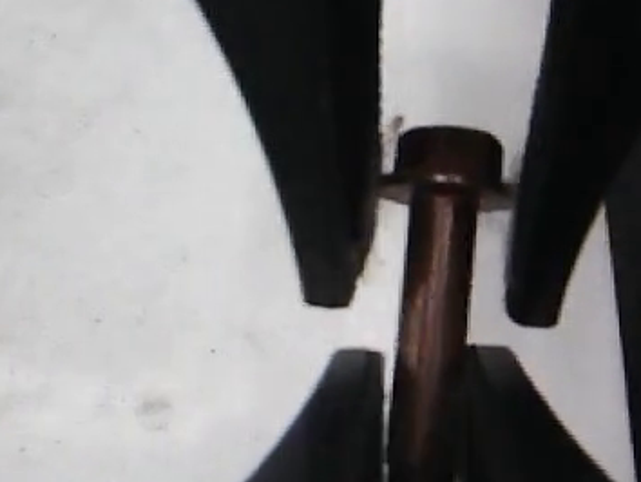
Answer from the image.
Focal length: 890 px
Operator: How distant is point (361, 89) from the copper-coloured bolt @ (435, 252)? Round it.
Robot: 3 cm.
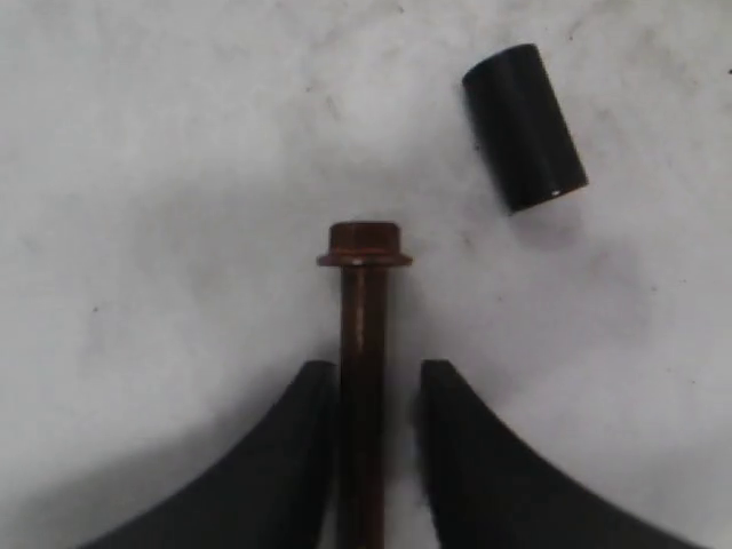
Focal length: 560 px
Operator: How distant is the black sleeve @ (525, 127) from the brown bolt @ (363, 332)? Round it.
Robot: 5 cm.
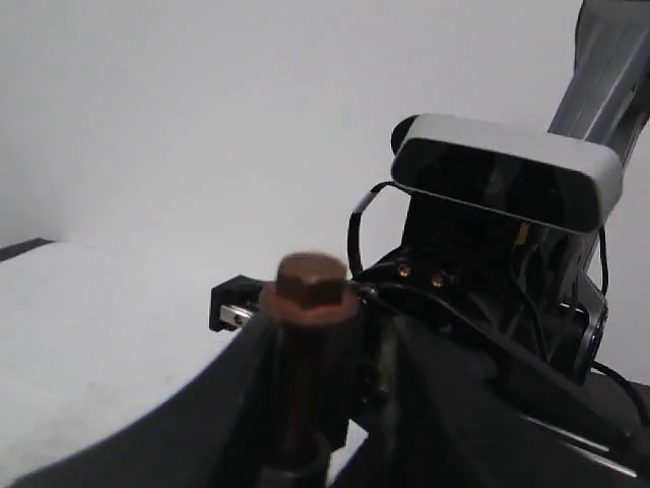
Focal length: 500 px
Operator: How distant is the copper bolt @ (307, 290) from point (62, 109)? Round it.
Robot: 78 cm.
